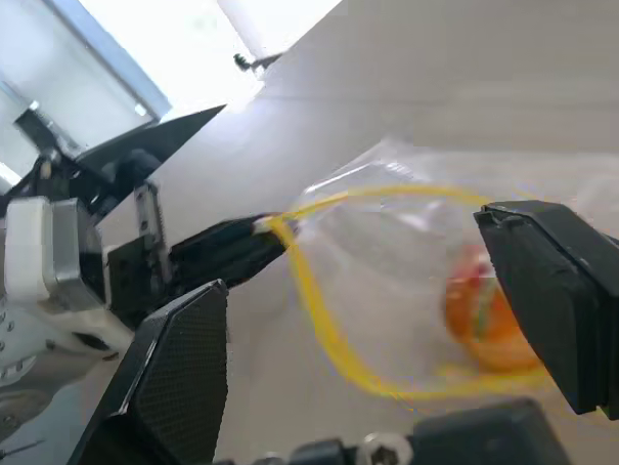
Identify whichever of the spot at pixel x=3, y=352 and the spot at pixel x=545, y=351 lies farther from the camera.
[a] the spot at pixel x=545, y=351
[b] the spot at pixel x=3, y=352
[b]
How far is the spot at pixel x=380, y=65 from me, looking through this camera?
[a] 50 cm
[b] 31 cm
[a]
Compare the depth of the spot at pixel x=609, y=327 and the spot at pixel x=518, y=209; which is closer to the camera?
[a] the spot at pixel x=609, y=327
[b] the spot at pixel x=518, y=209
[a]
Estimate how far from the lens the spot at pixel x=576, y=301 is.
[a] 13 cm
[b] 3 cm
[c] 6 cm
[c]
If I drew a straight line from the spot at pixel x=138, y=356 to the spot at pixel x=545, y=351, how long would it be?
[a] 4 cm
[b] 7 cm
[b]
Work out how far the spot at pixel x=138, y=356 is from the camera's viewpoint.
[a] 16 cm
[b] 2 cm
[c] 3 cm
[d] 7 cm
[d]
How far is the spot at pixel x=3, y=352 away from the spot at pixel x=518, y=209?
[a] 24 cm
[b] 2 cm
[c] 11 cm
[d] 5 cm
[a]
